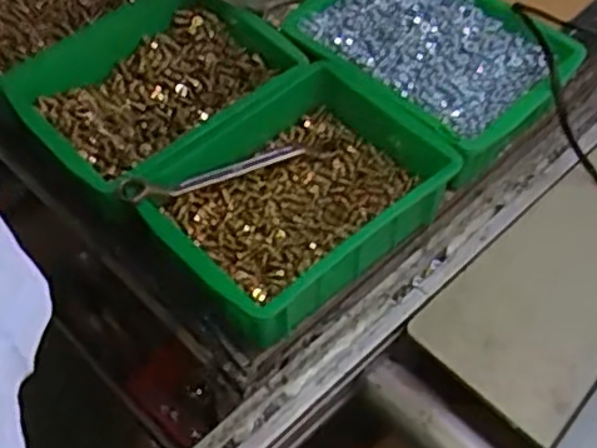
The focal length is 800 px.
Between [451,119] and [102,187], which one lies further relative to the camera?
[451,119]

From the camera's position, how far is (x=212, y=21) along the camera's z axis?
0.82 m

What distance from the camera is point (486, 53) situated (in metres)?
0.81

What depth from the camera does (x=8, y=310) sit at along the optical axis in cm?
29.5

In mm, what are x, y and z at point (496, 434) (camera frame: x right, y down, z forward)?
(160, 171, 657)

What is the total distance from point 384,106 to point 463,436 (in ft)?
0.99

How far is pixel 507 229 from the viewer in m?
0.77

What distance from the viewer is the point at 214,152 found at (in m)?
0.74

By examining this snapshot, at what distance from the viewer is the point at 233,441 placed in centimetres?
63.6

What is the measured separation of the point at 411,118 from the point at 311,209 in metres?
0.12

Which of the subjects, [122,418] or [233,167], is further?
[122,418]

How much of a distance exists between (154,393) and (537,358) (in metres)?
0.51

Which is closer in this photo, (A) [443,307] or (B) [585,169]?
(A) [443,307]

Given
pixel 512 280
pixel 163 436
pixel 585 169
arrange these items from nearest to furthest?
1. pixel 512 280
2. pixel 585 169
3. pixel 163 436

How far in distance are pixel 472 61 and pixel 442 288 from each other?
0.24 m

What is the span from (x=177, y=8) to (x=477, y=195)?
0.36 m

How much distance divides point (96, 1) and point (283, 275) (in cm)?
39.7

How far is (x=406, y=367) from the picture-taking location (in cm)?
70.1

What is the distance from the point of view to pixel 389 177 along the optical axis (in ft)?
2.49

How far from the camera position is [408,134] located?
0.75 metres

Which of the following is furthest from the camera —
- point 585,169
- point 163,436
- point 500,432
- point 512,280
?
point 163,436

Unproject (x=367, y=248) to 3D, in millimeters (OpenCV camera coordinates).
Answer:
(60, 21, 705)

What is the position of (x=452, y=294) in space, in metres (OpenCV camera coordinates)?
(0.137, 0.063, 0.723)
